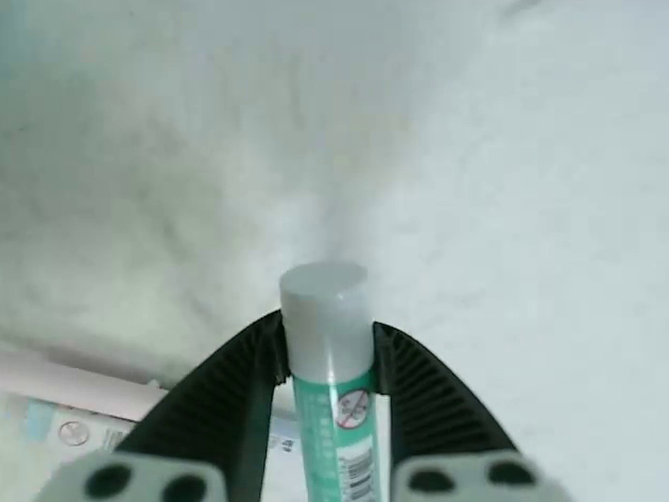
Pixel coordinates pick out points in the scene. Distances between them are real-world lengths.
If I drew a straight line from the point at <153, 30> to the point at <553, 283>, how long would it be? Use a full sentence.
The distance from the point at <153, 30> to the point at <553, 283> is 18.2 cm.

I'd like to know which is nearer the camera: the point at <102, 36> or the point at <570, 261>. Use a full sentence.
Of the point at <102, 36> and the point at <570, 261>, nearest the camera position is the point at <102, 36>.

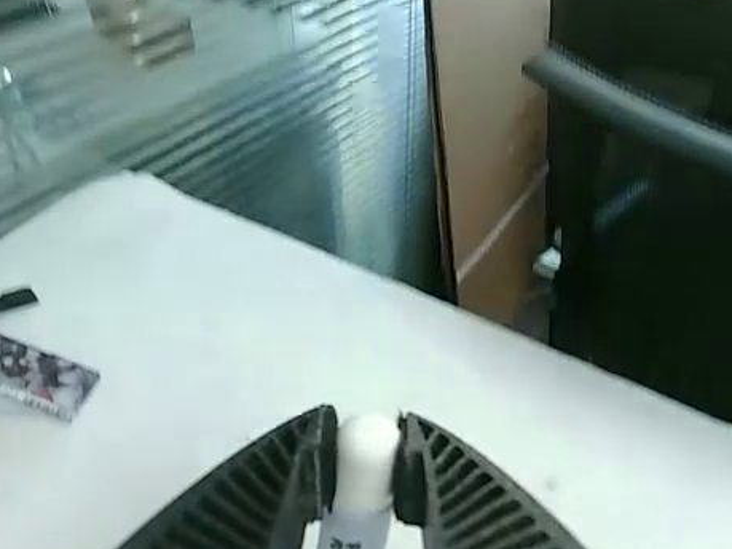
If I drew a straight line from the point at <469, 8> to the point at <496, 90>, how long would it be? Use a full sentence.
The distance from the point at <469, 8> to the point at <496, 90> is 17.9 cm.

I'd like to know which is nearer the camera: the point at <217, 109> or the point at <469, 8>. Use a full sentence.
Of the point at <217, 109> and the point at <469, 8>, nearest the camera position is the point at <217, 109>.

